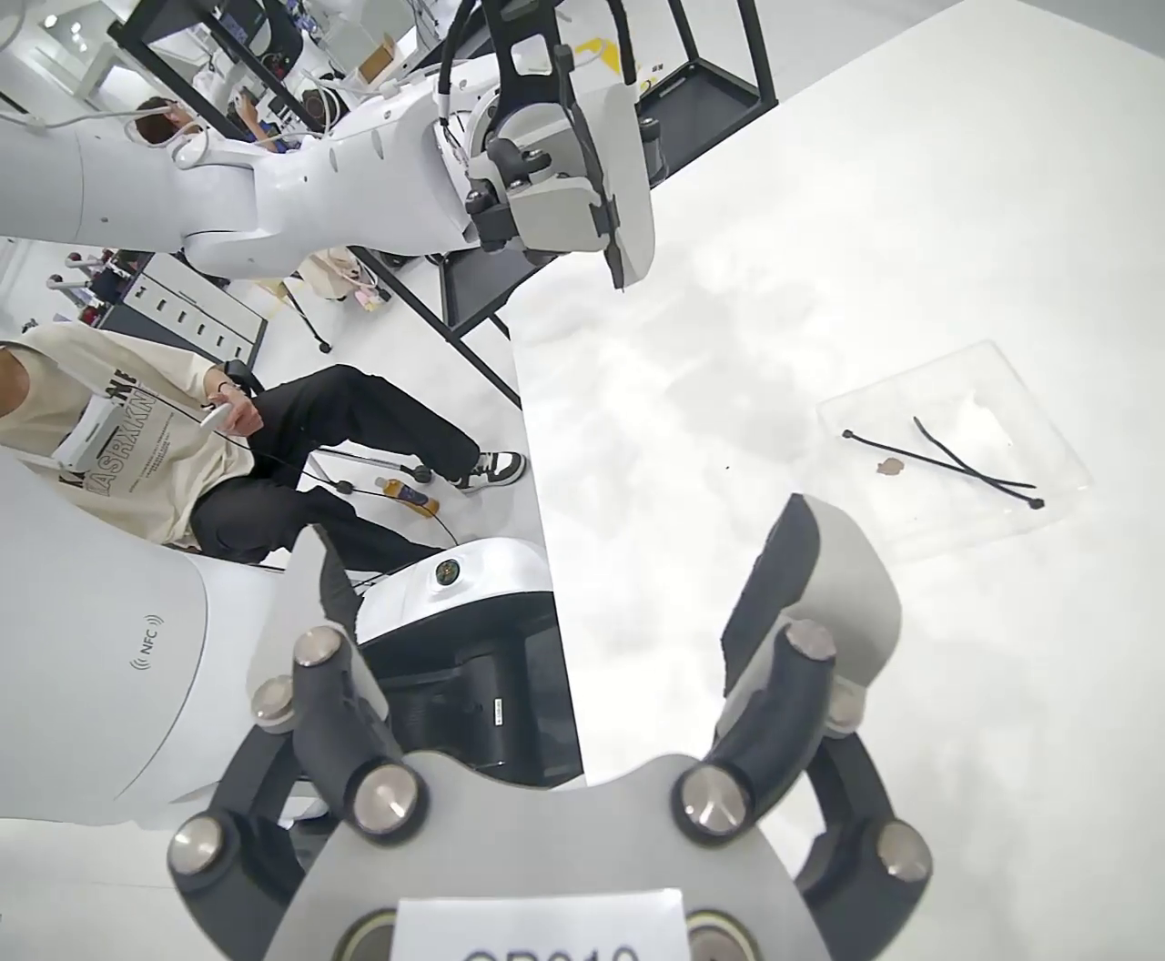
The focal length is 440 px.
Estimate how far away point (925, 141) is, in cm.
32.0
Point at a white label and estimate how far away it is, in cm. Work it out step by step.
Location: (641, 925)
Edges: (396, 925), (685, 925)
Apparent span = 685 − 396 = 289 px
Actual span ≈ 3.3 cm
Distance from the camera = focal length × actual span ÷ apparent span = 440 × 3.3 ÷ 289 = 5.0 cm
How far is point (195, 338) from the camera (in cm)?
263.4
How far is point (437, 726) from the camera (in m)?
0.77
